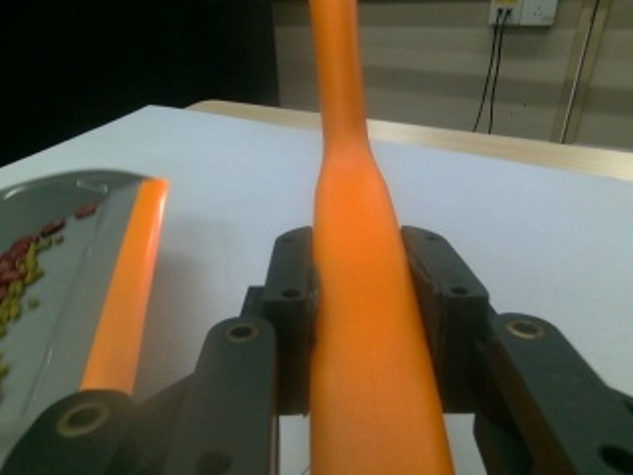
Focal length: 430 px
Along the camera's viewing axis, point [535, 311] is 22.3 centimeters out.
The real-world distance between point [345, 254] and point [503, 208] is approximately 24.7 centimeters.
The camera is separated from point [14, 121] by 80.3 centimeters.
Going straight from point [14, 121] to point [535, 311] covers 93.1 centimeters.
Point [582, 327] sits 21.2 centimeters from the camera.
